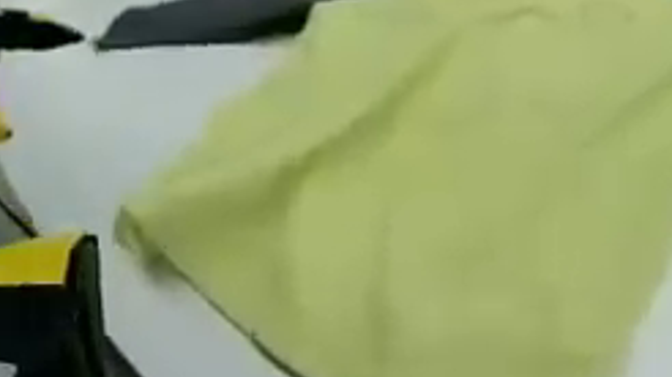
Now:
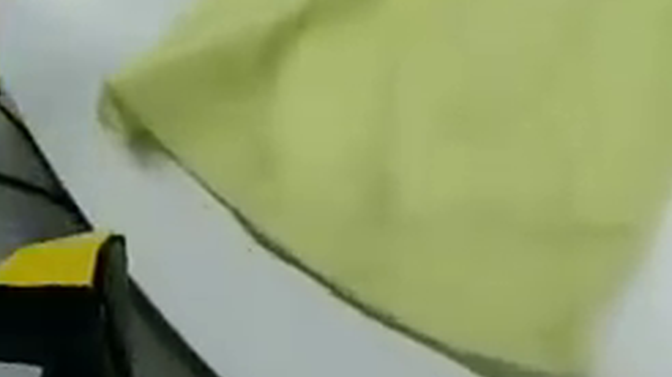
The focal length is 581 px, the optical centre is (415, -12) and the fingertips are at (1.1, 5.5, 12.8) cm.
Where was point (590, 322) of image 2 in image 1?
out of view
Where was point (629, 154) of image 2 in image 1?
[605, 292]
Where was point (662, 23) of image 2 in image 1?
[640, 170]
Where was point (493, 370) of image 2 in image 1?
out of view
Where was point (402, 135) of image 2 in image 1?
[402, 272]
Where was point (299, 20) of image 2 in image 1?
[303, 164]
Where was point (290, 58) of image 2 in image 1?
[296, 196]
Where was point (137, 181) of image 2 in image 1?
[154, 300]
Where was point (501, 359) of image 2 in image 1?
out of view
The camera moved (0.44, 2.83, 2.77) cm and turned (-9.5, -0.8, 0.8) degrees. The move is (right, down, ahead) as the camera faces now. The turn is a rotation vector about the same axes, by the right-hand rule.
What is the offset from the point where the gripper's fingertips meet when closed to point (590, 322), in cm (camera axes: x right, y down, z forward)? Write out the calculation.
Same point in image 1: out of view, so can't triangulate
Estimated depth ≈ 15.1 cm
Right of the camera ≈ 5.4 cm
Down from the camera ≈ 10.3 cm
Offset = (right, down, depth) - fingertips = (5.4, 10.3, 15.1) - (1.1, 5.5, 12.8) = (4.3, 4.8, 2.3) cm
Would closing now pinch that exact spot? no
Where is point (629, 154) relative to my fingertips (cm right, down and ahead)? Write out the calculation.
Same point in image 1: (605, 292)
Lens distortion: too large to triangulate
Estimated depth ≈ 19.7 cm
Right of the camera ≈ 7.9 cm
Down from the camera ≈ 6.1 cm
Offset = (right, down, depth) - fingertips = (7.9, 6.1, 19.7) - (1.1, 5.5, 12.8) = (6.8, 0.6, 6.9) cm
Would closing now pinch that exact spot? no
